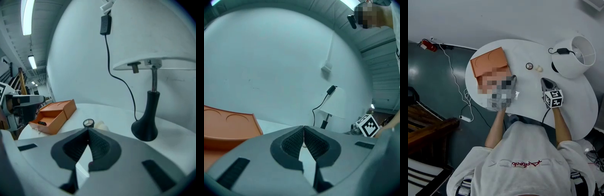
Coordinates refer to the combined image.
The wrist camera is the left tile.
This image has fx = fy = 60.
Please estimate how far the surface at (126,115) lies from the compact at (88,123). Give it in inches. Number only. 7
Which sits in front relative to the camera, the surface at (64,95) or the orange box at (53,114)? orange box at (53,114)
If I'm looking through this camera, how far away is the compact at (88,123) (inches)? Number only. 9
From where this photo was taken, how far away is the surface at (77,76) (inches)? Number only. 21
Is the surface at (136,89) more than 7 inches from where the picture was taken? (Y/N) Y.
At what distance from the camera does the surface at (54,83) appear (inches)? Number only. 57
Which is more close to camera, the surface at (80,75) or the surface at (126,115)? surface at (126,115)
